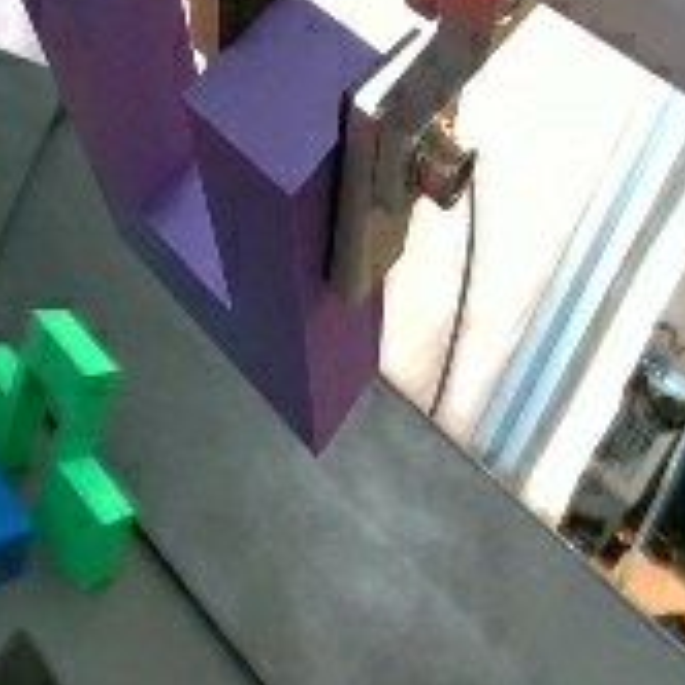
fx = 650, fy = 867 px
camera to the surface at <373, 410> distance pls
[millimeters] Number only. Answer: 527
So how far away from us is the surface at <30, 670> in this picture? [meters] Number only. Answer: 0.312
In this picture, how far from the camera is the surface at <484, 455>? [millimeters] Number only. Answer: 564
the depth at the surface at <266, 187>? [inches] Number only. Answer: 4.6
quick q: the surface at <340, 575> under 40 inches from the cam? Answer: Yep
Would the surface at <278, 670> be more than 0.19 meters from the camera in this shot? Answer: Yep
